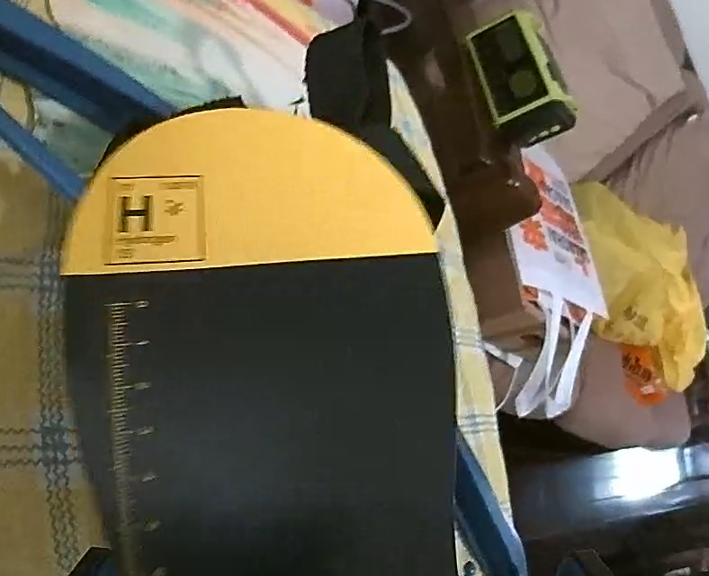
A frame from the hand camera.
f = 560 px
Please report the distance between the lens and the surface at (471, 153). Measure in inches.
21.1
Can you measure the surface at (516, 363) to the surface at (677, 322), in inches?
25.4
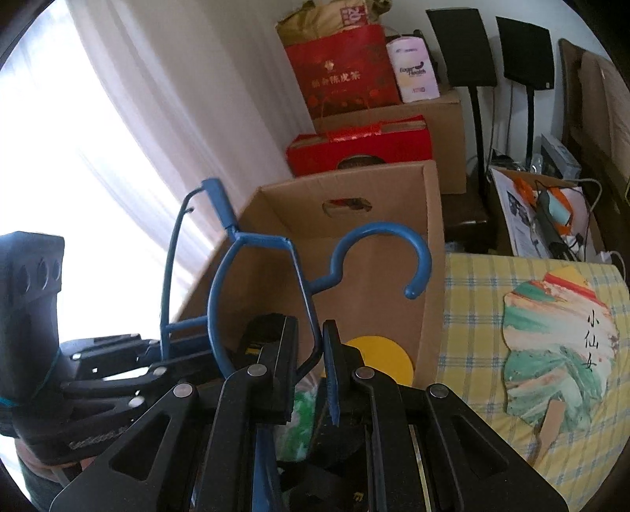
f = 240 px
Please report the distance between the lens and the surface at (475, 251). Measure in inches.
21.2
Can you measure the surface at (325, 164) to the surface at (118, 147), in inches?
16.5
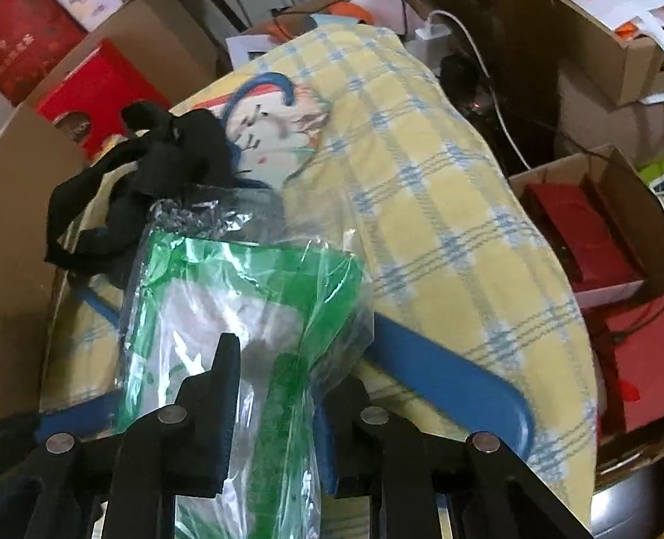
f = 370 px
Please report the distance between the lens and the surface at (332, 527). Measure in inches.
4.7
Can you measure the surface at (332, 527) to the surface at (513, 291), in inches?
4.6
